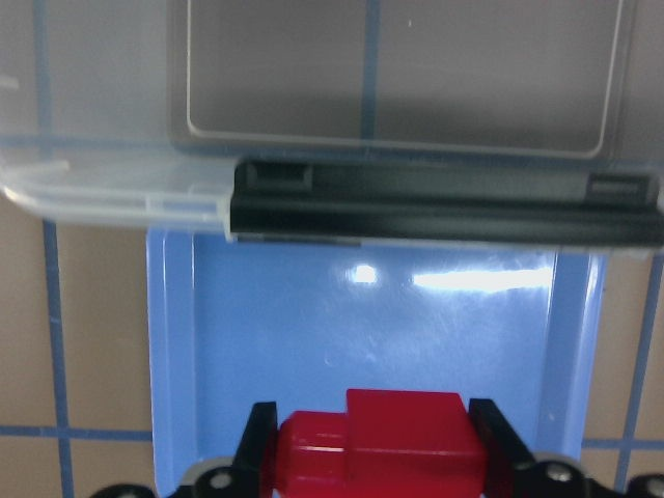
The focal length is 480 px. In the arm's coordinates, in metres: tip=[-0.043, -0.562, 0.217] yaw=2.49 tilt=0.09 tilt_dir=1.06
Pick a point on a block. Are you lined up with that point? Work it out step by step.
Block: pixel (379, 445)
Going straight down, the gripper lands at: (371, 422)
Gap right in the picture ≈ -0.001 m
Gap up in the picture ≈ 0.009 m (measured parallel to the ground, though from here the point appears below the landing spot)
Picture right, in the arm's axes = (cos(yaw), sin(yaw)) = (cos(2.49), sin(2.49)) = (-0.795, 0.606)
Picture up, in the arm's axes = (-sin(yaw), cos(yaw)) = (-0.606, -0.795)
Move = gap right × picture right + gap up × picture up = -0.001 × (-0.795, 0.606) + 0.009 × (-0.606, -0.795) = (-0.005, -0.008) m
Goal = tip + move = (-0.043, -0.562) + (-0.005, -0.008) = (-0.048, -0.570) m
Distance to move = √((-0.005)² + (-0.008)²) = 0.009 m
Lined up (within 0.02 m)? 0.009 < 0.02, so yes
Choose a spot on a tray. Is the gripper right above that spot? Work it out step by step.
Tray: pixel (363, 322)
Going straight down, the gripper lands at: (371, 422)
Gap right in the picture ≈ 0.012 m
Gap up in the picture ≈ -0.041 m (measured parallel to the ground, though from here the point appears above the landing spot)
Picture right, in the arm's axes = (cos(yaw), sin(yaw)) = (cos(2.49), sin(2.49)) = (-0.795, 0.606)
Picture up, in the arm's axes = (-sin(yaw), cos(yaw)) = (-0.606, -0.795)
Move = gap right × picture right + gap up × picture up = 0.012 × (-0.795, 0.606) + (-0.041) × (-0.606, -0.795) = (0.015, 0.040) m
Goal = tip + move = (-0.043, -0.562) + (0.015, 0.040) = (-0.028, -0.522) m
Distance to move = √(0.015² + 0.040²) = 0.043 m
Lined up (within 0.02 m)? 0.043 ≥ 0.02, so no
